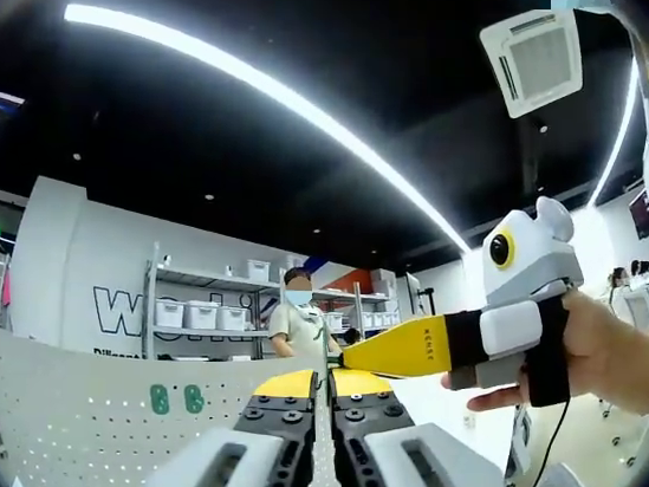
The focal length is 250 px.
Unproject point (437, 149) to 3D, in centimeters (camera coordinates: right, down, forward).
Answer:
(123.0, -102.3, 237.8)

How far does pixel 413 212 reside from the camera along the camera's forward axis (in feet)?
11.875

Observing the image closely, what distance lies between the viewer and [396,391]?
1.303m

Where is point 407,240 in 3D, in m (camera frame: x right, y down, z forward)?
(1.559, -0.062, 4.542)

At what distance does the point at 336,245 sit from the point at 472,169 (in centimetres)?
248.9

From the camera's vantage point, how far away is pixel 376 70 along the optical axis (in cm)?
153.2

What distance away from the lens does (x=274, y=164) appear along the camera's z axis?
2368mm

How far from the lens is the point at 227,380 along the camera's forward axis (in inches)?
12.49

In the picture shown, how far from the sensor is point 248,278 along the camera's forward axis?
8.881 ft

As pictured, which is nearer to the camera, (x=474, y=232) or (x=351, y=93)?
(x=351, y=93)

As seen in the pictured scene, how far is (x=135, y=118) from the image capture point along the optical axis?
1.429 metres

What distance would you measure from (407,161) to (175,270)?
2601 mm

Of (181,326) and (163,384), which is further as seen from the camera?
(181,326)

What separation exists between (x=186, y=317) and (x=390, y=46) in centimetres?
282.8

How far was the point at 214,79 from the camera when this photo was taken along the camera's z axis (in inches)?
55.25

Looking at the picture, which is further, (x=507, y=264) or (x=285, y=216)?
(x=285, y=216)

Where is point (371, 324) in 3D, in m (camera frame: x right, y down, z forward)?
(0.816, 1.381, 4.080)

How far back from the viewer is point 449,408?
0.802 m

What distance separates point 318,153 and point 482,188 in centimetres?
250.6

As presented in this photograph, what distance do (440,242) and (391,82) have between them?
12.444 ft

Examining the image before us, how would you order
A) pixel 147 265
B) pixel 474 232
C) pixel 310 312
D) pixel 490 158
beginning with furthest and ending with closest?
1. pixel 474 232
2. pixel 490 158
3. pixel 147 265
4. pixel 310 312

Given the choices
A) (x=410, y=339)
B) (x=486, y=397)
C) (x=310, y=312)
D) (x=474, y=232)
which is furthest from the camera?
(x=474, y=232)

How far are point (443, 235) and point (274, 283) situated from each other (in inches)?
135.43
